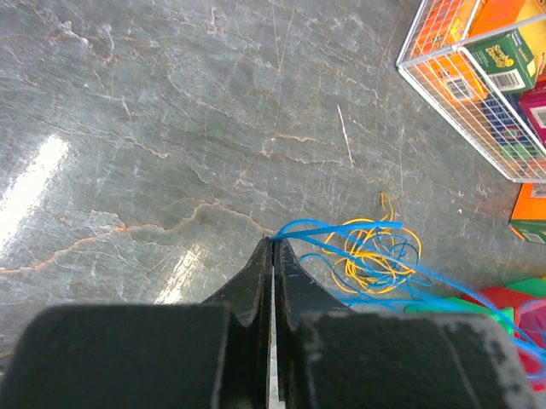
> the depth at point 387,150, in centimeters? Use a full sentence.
Measured from the camera, point 387,150 is 39.2 cm away.
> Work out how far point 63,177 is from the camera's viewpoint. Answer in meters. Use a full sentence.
From the viewpoint of this photo, point 63,177 is 0.239 m away.
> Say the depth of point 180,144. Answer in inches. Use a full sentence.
Measured from the camera, point 180,144 is 10.9 in away.
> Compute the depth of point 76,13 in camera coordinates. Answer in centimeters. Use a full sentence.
Point 76,13 lies at roughly 23.5 cm from the camera.
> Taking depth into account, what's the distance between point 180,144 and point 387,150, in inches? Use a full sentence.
The estimated distance from point 387,150 to point 180,144 is 9.4 in.
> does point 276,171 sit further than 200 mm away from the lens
Yes.
